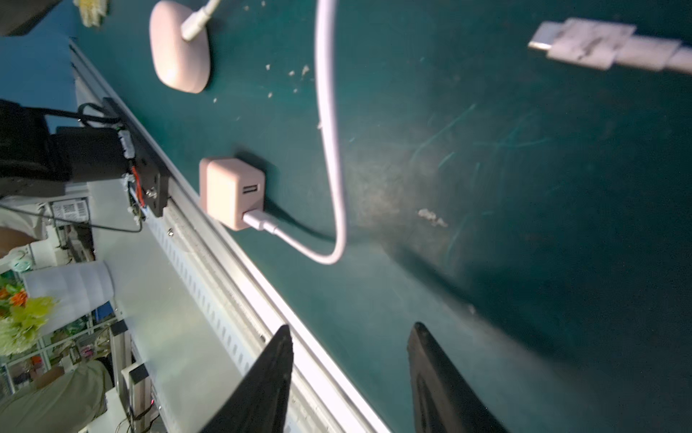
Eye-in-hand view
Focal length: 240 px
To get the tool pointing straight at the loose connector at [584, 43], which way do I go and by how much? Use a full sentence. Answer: Centering the claw on the loose connector at [584, 43] means moving it 7.6 cm to the right and 9.5 cm up.
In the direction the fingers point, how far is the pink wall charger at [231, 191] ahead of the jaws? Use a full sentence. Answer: Ignoring sideways offset, the pink wall charger at [231, 191] is ahead of the fingertips along the approach axis by 9.1 cm.
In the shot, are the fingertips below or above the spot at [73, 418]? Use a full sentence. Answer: In the shot, the fingertips are above the spot at [73, 418].
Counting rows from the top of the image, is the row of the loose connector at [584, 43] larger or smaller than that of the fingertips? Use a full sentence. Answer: The row number is smaller for the loose connector at [584, 43].
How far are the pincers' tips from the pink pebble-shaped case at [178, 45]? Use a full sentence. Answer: The straight-line distance between the gripper tips and the pink pebble-shaped case at [178, 45] is 21.6 cm.
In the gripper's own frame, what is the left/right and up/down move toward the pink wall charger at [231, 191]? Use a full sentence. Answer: To point right at the pink wall charger at [231, 191], I need to shift 8.1 cm to the left and 1.9 cm up.
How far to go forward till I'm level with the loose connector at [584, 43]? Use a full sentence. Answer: The approach-axis offset between the TCP and the loose connector at [584, 43] is 2.9 cm.
